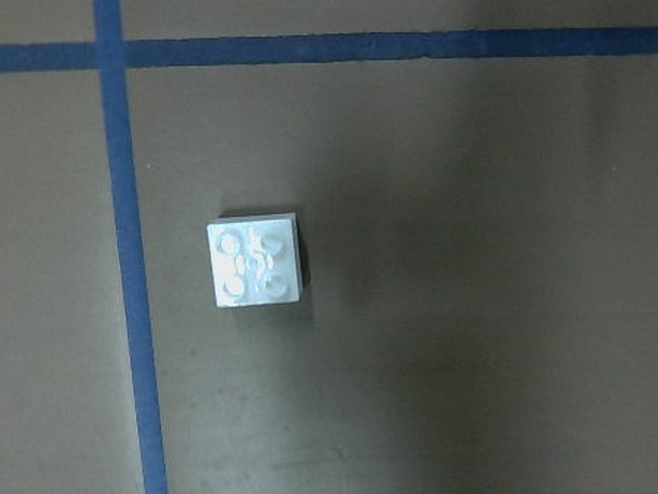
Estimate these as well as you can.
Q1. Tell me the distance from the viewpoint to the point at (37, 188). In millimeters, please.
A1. Roughly 286 mm

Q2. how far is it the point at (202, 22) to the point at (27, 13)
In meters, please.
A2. Roughly 0.068 m

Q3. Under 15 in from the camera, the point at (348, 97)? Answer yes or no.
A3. Yes

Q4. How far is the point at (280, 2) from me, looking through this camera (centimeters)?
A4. Roughly 27.1 cm

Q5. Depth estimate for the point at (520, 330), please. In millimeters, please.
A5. Roughly 283 mm

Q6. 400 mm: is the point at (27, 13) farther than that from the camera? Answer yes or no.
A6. No

